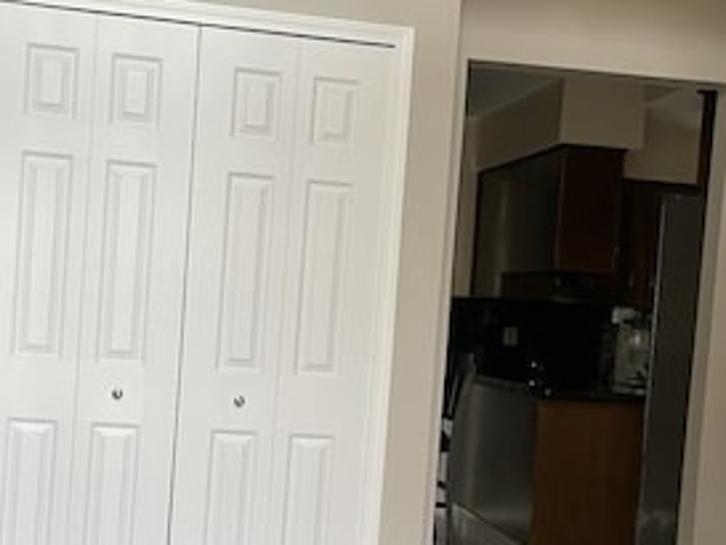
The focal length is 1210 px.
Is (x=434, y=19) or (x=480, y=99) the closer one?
(x=434, y=19)

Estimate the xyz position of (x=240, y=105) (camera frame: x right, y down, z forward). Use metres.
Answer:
(-0.37, -0.51, 3.77)

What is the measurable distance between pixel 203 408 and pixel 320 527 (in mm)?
533

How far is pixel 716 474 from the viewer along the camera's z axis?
166 inches

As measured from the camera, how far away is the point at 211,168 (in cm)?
375

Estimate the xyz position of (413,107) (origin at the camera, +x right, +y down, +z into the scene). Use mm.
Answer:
(158, -509, 3862)

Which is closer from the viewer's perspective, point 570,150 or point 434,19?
point 434,19

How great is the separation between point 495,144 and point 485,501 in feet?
8.03

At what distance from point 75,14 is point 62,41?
0.09m

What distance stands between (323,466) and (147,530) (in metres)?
0.58

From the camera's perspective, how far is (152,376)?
371cm

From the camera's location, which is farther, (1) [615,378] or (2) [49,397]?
(1) [615,378]

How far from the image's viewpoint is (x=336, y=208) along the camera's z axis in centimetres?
383

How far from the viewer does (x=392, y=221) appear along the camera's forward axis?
3845 mm

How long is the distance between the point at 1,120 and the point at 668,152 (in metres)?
4.89

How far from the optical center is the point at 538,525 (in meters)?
6.11

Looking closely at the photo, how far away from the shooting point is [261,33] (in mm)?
3794

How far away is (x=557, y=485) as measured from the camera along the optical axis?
6126 millimetres

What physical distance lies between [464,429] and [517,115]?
6.56ft

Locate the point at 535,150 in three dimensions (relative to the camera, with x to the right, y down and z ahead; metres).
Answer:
(1.03, -0.72, 7.37)

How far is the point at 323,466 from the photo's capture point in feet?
12.5
